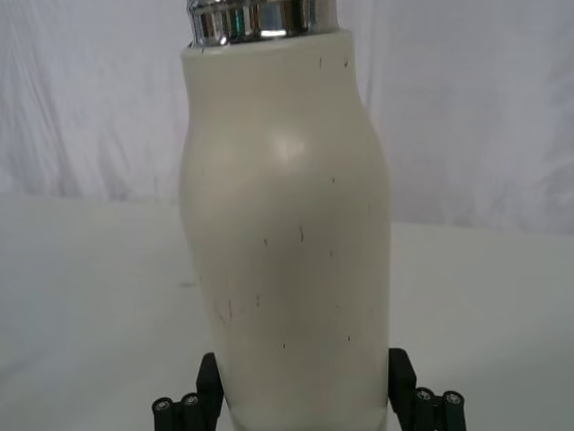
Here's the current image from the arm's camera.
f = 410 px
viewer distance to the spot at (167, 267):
17.1 in
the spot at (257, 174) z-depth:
4.1 in
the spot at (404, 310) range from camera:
12.8 in
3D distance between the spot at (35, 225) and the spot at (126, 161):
6.2 in
